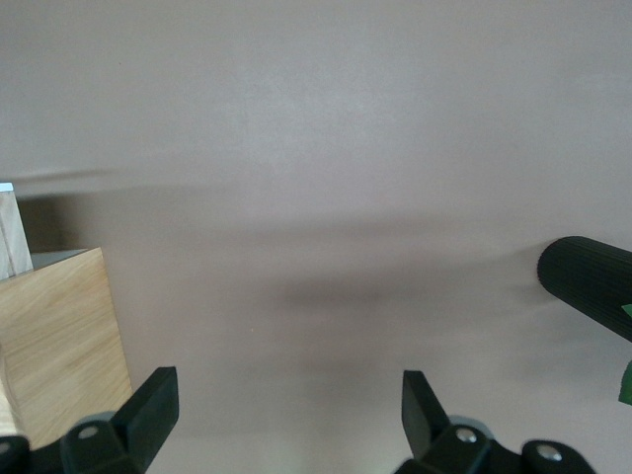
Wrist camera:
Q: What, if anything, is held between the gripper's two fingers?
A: Nothing
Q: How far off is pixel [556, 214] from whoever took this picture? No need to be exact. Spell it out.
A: Fifty-five centimetres
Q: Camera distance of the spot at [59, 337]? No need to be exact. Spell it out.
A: Forty-seven centimetres
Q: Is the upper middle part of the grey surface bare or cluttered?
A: Bare
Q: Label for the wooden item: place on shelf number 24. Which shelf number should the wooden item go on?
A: Shelf 24
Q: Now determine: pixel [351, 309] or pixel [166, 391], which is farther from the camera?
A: Pixel [351, 309]
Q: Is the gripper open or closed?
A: Open
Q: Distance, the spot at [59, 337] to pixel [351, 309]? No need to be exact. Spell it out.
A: Thirty-nine centimetres
